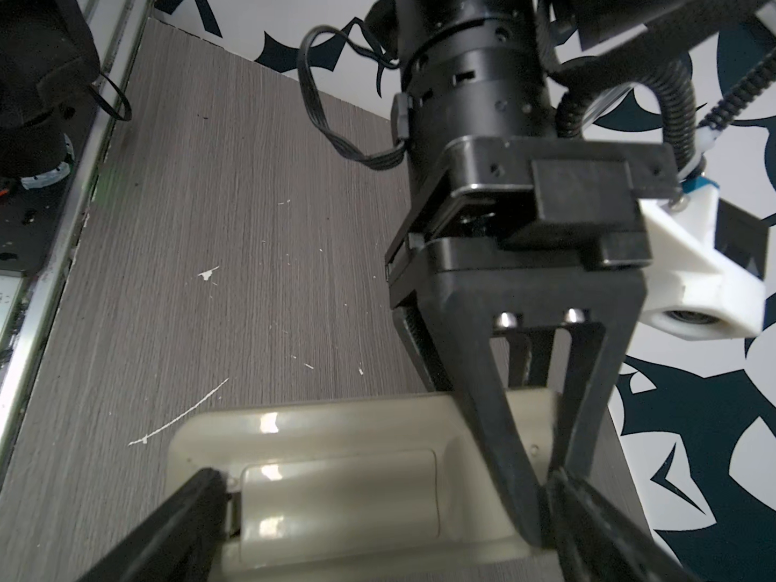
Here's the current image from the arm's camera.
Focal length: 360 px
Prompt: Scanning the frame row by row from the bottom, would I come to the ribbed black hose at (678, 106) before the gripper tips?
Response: no

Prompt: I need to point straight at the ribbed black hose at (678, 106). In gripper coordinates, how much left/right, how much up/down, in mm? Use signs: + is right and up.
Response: (+106, +81)

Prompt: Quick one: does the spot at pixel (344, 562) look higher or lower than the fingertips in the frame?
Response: lower

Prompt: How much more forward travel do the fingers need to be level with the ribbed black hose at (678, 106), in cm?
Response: 7.9

